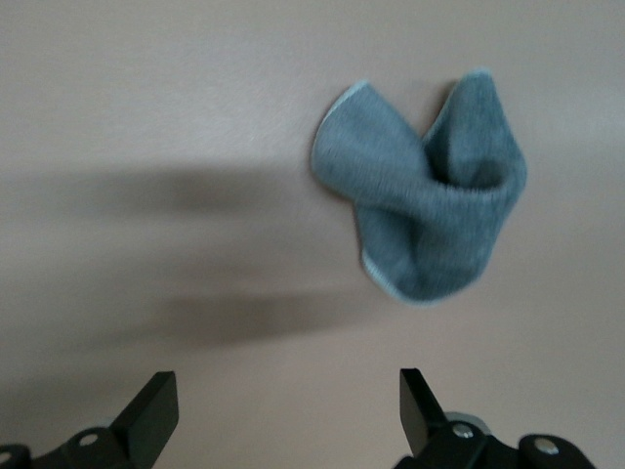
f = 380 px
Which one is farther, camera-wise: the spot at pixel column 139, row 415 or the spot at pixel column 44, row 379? the spot at pixel column 44, row 379
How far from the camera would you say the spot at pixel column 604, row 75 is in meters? 0.281 metres
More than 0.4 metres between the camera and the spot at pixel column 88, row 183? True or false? false
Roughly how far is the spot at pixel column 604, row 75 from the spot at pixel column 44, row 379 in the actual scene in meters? 0.451 metres
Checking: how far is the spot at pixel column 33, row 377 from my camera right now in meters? 0.244 metres
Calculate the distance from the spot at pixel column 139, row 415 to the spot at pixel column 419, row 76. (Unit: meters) 0.249 metres
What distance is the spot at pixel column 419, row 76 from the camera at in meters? 0.255 metres
